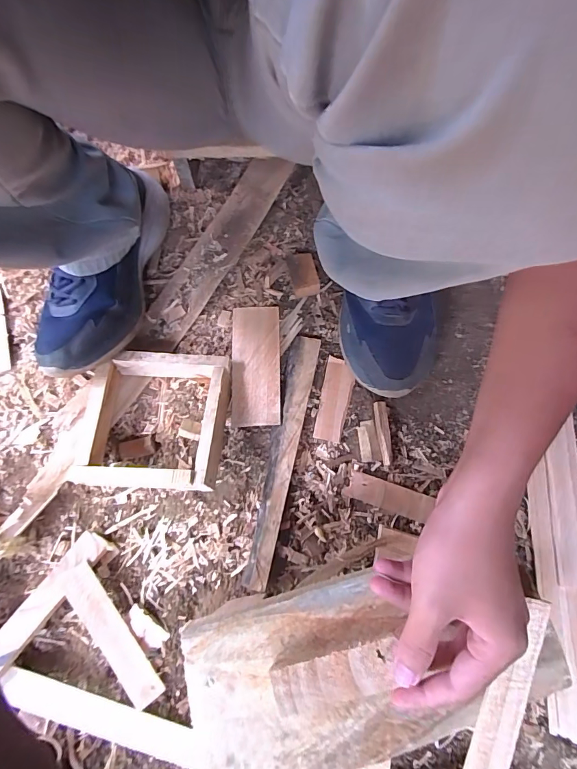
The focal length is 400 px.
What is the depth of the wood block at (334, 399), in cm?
47.2
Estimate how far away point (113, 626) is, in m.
0.401
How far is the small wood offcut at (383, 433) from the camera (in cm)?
45.7
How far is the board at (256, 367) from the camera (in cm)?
48.5
